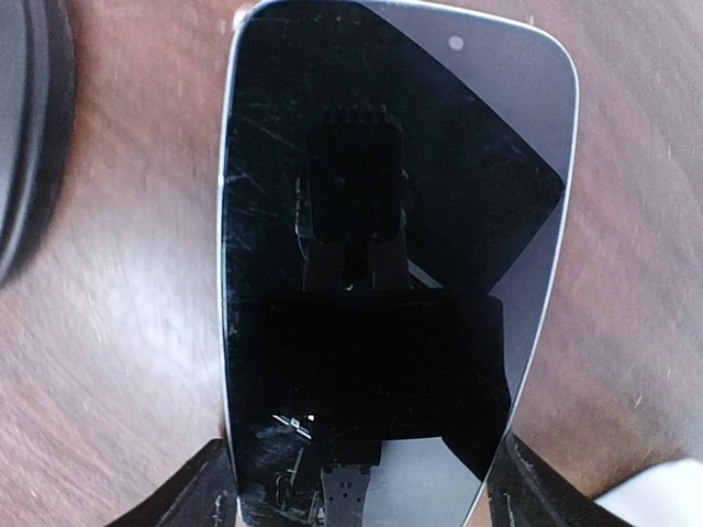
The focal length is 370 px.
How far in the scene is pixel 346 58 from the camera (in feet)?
0.231

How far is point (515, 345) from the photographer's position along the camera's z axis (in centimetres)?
8.7

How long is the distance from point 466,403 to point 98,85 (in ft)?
0.409

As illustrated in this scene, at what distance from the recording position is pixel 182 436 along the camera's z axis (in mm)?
93

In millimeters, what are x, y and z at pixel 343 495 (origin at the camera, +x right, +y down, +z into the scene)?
(-4, 70, 96)

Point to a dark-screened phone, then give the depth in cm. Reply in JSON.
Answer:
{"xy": [385, 275], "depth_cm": 8.1}

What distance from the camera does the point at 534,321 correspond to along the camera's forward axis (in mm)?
86

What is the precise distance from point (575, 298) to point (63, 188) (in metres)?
0.137

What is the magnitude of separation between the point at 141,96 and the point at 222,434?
0.298 ft

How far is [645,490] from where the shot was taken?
0.090 meters

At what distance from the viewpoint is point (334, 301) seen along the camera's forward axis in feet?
0.268

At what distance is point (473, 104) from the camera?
0.241 ft

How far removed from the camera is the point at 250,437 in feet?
0.296

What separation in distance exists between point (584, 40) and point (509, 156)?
4.0 cm

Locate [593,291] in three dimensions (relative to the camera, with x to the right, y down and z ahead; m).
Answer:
(0.062, 0.008, 0.085)
